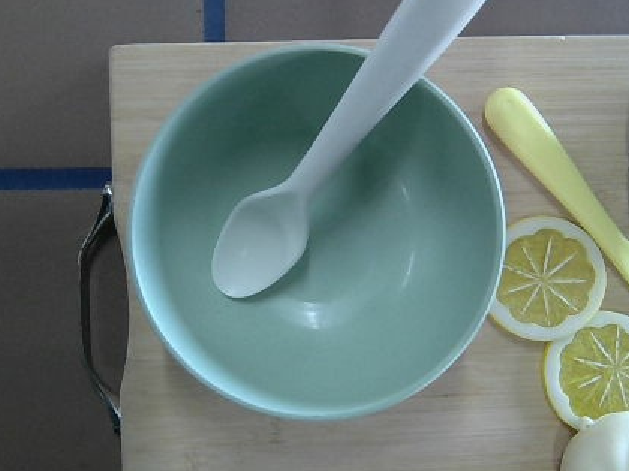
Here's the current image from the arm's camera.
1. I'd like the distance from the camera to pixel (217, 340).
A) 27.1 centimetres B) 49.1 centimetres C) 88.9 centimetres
A
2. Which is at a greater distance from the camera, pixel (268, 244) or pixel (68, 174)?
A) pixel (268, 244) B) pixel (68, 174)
B
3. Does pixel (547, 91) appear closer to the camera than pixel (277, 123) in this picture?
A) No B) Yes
A
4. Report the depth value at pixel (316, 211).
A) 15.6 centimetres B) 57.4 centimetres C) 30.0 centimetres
C
